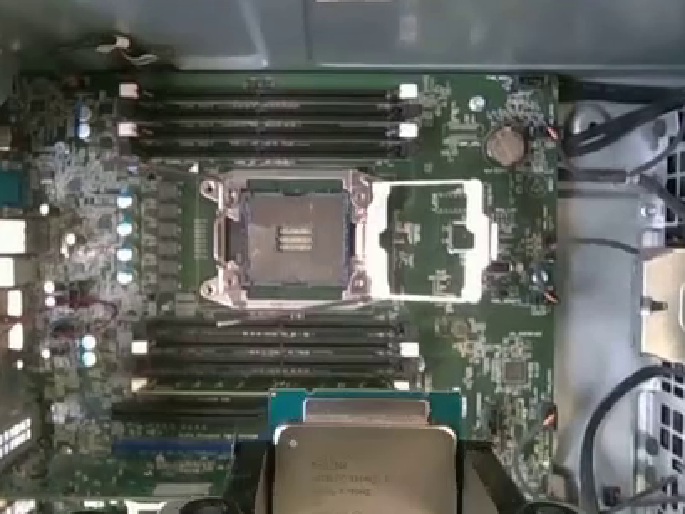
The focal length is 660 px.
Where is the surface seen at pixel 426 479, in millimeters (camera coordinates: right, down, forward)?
(20, 52, 156)

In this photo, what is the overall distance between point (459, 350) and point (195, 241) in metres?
0.157

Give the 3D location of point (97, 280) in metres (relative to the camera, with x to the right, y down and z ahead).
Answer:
(-0.135, 0.013, 0.359)

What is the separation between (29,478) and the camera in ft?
1.038

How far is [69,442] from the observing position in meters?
0.363

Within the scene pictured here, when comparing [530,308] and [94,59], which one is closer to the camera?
[94,59]

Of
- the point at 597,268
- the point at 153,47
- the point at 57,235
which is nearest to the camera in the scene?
the point at 153,47

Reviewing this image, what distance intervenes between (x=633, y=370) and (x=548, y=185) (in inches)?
4.72

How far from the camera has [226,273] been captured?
0.359 meters

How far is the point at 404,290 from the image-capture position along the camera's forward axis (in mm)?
366

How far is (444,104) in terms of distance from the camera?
1.194ft

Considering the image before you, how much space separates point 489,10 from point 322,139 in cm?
12.1

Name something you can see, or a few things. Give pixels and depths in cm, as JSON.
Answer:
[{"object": "cpu", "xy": [362, 503], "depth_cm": 15.5}]

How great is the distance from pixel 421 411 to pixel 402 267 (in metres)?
0.205

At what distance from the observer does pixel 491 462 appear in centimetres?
14.7

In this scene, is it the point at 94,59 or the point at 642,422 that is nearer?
the point at 94,59

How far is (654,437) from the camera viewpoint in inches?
15.22

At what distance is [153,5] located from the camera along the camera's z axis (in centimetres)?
26.3
